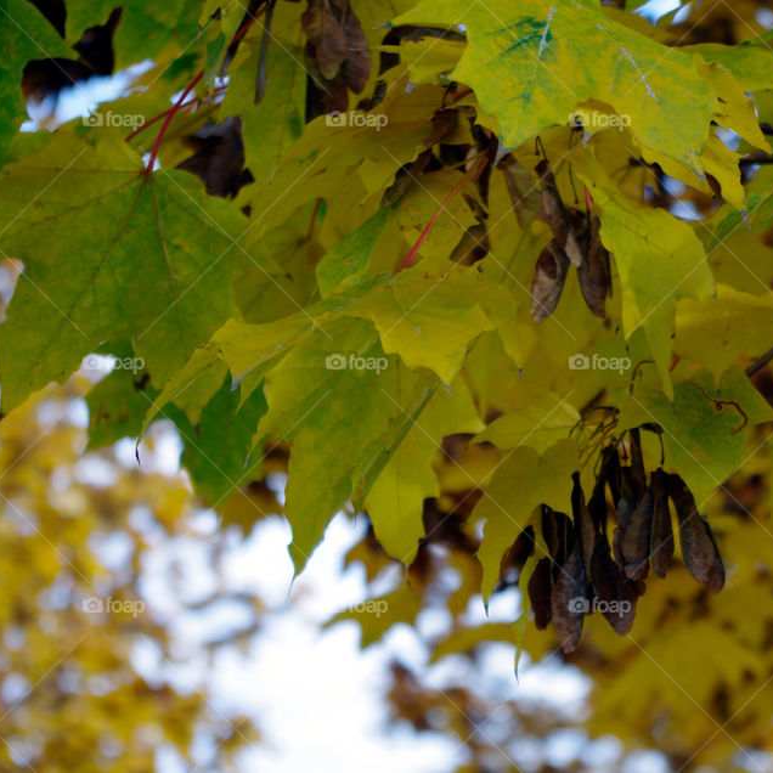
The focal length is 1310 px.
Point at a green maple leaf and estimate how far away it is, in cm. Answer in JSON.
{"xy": [337, 421], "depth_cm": 40.9}
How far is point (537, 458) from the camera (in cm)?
43.5
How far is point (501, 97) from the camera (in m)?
0.346
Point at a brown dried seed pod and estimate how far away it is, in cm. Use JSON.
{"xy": [697, 540], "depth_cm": 43.5}
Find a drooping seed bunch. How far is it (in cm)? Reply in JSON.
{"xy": [630, 553], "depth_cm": 42.3}
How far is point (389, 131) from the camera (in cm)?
41.6
